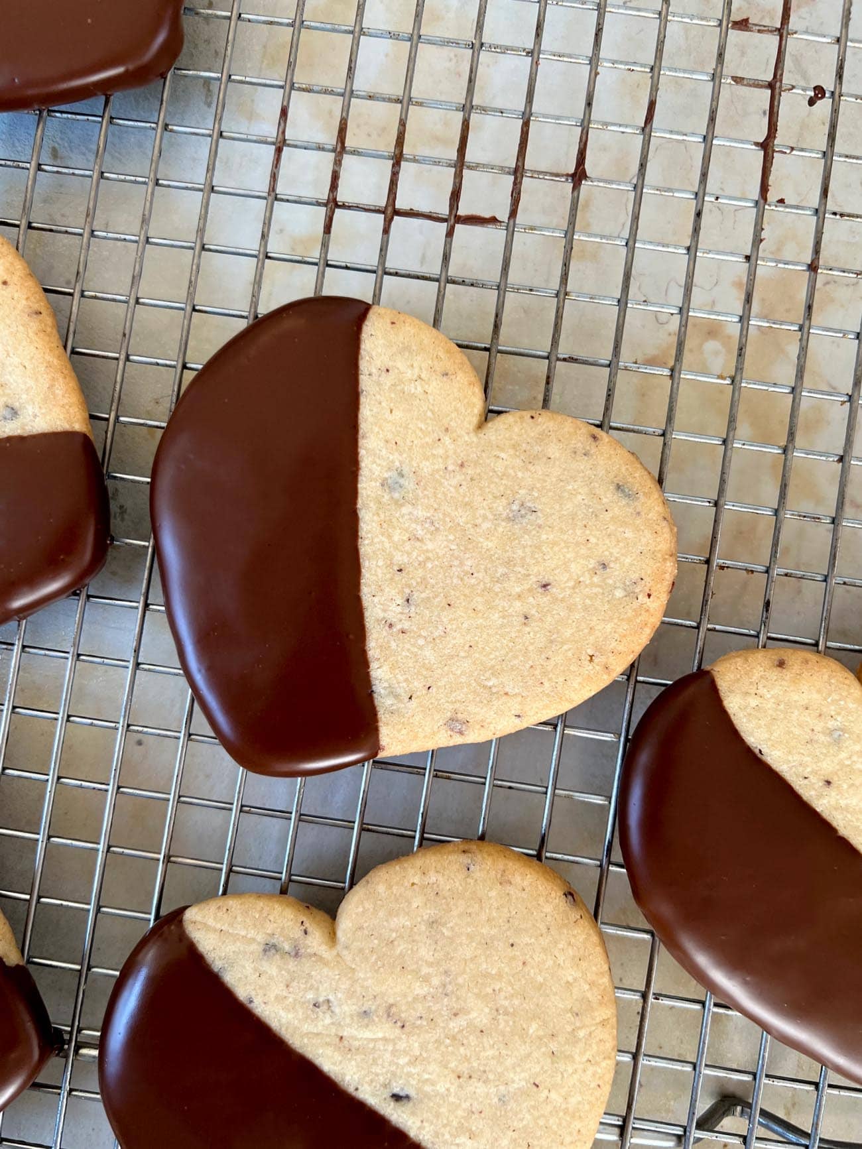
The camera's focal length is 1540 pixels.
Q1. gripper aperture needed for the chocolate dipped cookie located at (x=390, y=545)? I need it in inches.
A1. 3.0

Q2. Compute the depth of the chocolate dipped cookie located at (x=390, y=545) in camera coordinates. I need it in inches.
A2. 8.8

